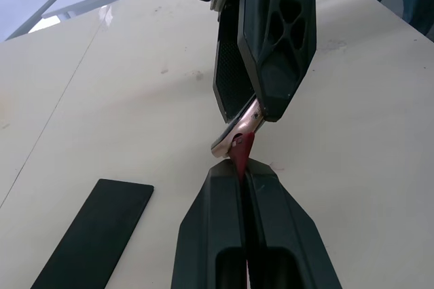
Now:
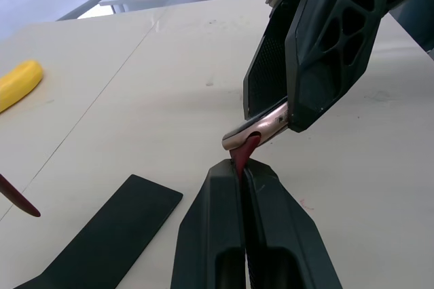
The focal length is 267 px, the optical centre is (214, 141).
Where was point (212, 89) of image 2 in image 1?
[168, 75]
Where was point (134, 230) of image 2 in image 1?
[111, 233]
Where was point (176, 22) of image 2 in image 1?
[122, 17]
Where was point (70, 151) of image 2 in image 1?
[36, 171]
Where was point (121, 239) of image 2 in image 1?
[98, 245]
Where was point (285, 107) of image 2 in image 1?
moved
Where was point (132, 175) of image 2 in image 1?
[100, 179]
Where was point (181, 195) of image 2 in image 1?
[152, 187]
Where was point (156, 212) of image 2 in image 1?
[130, 210]
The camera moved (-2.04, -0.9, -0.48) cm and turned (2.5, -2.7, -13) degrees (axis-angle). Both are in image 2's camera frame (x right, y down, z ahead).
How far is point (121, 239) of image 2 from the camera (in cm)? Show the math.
Match in image 1: (98, 245)
Lens distortion: small
Corrected for the turn = (98, 245) rotated by (-2.5, 2.7, 13) degrees = (89, 229)
Disparity in x = 89 - 121 = -32 px
Pixels from centre = 89 - 214 = -125 px
Depth = (focal length * move right - pixels from centre * move ahead) / disparity = (267 * (-2.04) - (-125) * (-0.48)) / (-32) = (-544.68 - 60) / (-32) = -604.68 / (-32) = 18.9 cm
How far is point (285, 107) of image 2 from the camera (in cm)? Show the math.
Match in image 1: it moved, so can't triangulate
Depth by eye ≈ 8.9 cm
